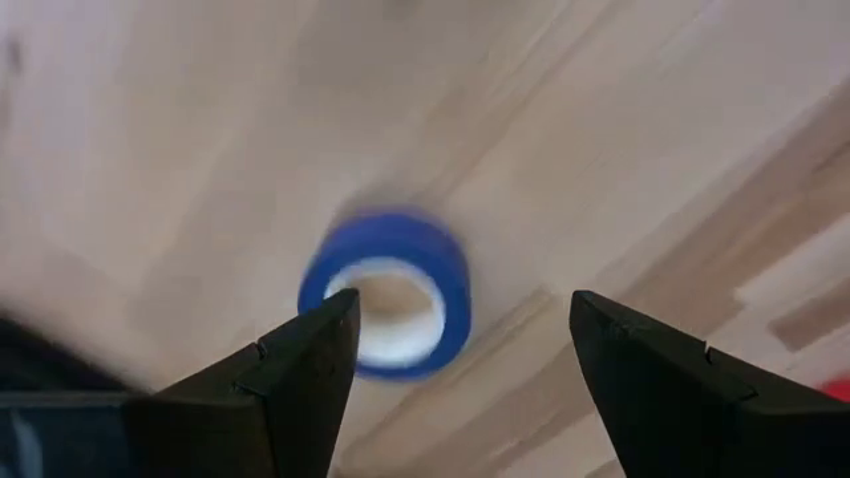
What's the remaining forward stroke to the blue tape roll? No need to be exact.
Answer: 4 cm
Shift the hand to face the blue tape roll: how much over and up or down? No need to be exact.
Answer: left by 2 cm, up by 1 cm
